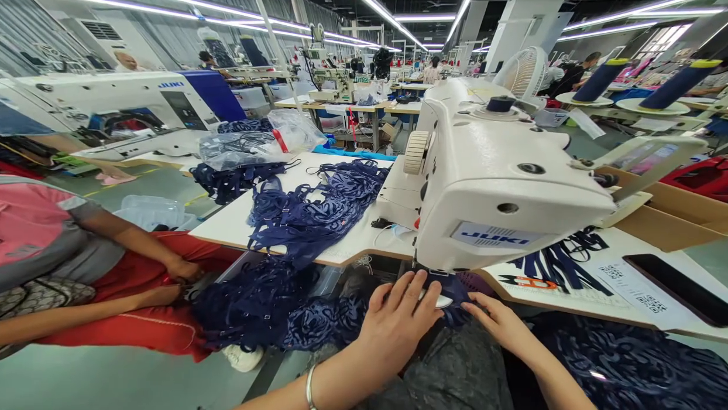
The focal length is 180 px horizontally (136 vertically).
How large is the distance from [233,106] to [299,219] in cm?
115.5

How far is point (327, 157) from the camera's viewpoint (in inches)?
31.63

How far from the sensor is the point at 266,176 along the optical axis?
27.63 inches

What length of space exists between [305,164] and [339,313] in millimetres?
674

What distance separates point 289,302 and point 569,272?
2.530 feet

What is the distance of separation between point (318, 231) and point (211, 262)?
0.899 m

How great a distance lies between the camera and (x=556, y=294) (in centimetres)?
33.9

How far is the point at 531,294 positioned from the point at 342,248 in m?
0.420

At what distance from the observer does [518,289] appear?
35.1cm

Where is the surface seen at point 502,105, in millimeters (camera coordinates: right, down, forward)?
(122, -117, 149)

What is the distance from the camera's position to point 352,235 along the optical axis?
49.2 cm

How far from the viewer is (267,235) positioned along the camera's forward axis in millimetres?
482

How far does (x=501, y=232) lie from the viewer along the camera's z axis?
11.0 centimetres

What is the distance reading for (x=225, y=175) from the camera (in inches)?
28.32

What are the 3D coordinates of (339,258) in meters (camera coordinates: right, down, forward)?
(-0.054, 0.165, 0.443)

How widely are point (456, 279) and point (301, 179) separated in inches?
24.74

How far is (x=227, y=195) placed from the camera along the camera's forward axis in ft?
2.440

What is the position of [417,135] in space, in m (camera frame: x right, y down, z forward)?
(0.061, -0.106, 0.205)
